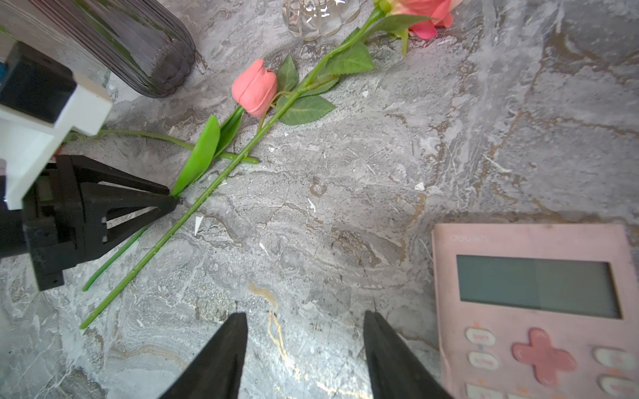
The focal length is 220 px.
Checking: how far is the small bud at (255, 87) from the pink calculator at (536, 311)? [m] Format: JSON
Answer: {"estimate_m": 0.237}
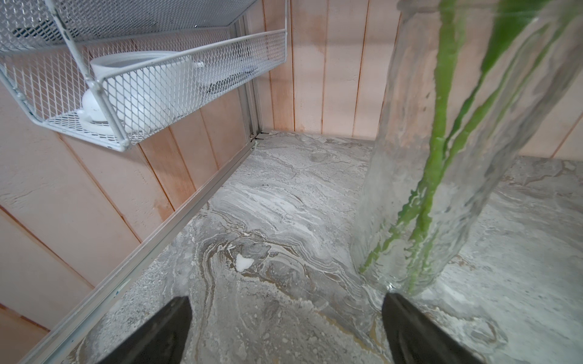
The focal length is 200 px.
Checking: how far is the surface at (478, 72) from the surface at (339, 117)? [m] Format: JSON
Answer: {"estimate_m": 0.387}
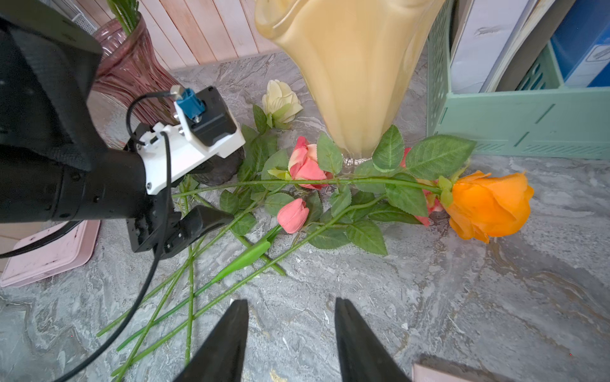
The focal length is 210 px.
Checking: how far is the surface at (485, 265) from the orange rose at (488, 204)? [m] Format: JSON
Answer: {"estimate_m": 0.073}
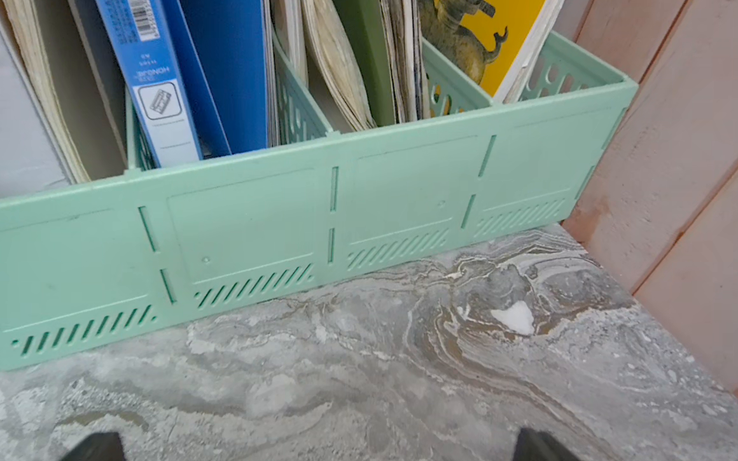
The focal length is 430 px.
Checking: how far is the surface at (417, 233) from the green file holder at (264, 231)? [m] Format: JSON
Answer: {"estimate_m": 0.088}
